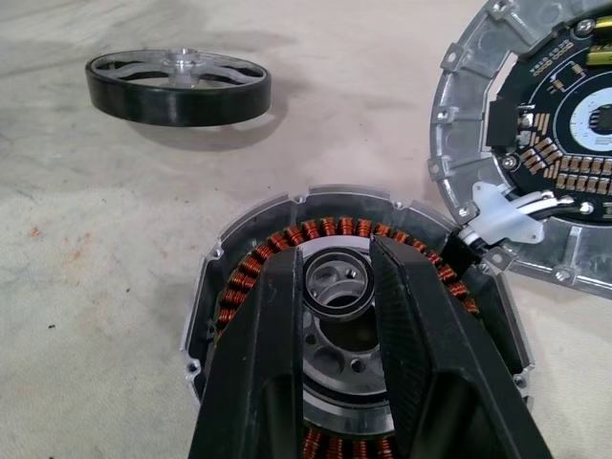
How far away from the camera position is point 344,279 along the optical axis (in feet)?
0.362

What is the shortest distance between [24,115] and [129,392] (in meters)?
0.176

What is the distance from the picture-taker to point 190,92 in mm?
152

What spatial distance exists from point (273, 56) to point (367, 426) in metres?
0.235

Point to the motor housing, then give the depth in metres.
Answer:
(355, 353), 0.098 metres

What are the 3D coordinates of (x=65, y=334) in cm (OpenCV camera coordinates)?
(-7.9, 3.6, 12.5)

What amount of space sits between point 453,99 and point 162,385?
0.414 ft

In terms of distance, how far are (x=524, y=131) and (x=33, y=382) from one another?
0.542ft

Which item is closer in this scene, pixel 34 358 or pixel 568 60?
pixel 568 60

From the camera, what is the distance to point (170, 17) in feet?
0.968

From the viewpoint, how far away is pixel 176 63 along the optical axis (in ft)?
0.608

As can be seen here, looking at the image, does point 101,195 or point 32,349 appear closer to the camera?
point 32,349

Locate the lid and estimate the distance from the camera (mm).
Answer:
(546, 144), 101 mm

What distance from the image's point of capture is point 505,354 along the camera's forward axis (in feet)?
0.329

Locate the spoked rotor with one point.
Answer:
(180,83)

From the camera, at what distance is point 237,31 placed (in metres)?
0.279

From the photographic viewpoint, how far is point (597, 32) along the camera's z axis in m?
0.090

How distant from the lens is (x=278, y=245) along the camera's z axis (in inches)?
4.75

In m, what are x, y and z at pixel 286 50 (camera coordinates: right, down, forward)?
(-0.010, -0.124, 0.259)

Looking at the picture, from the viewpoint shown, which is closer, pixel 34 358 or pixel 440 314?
pixel 440 314
